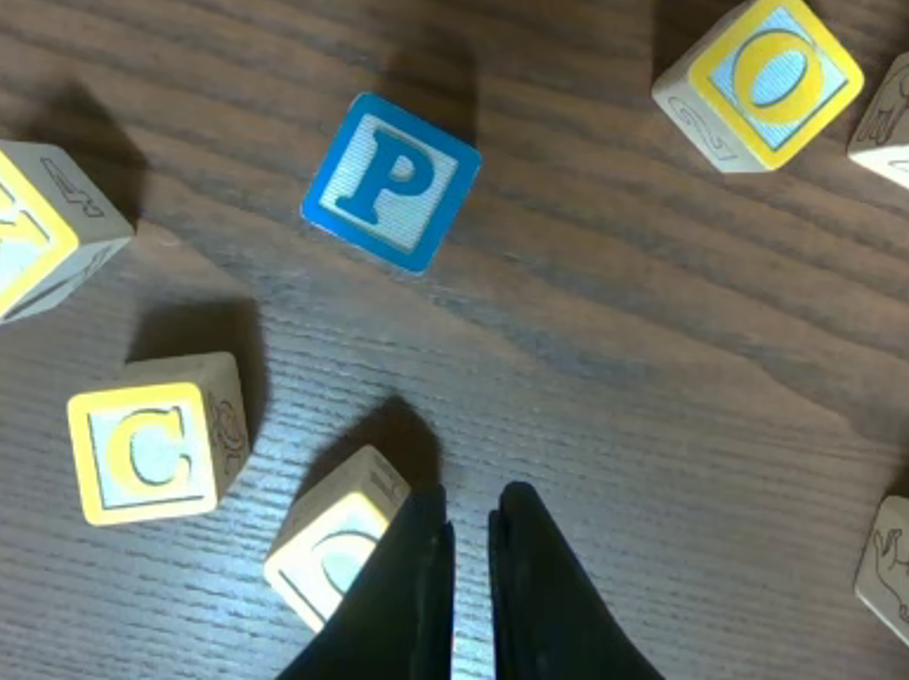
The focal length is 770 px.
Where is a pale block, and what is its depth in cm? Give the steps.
Location: (343, 515)
Edge pixels: (287, 601), (379, 456)
Span in pixels = sqrt((379 - 287)^2 + (601 - 456)^2) = 172 px
Actual span: about 3.8 cm
Distance = focal length * actual span / span in pixels = 770 * 3.8 / 172 = 17.0 cm
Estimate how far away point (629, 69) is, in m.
0.193
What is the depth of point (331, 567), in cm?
17.1
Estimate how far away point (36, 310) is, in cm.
18.5
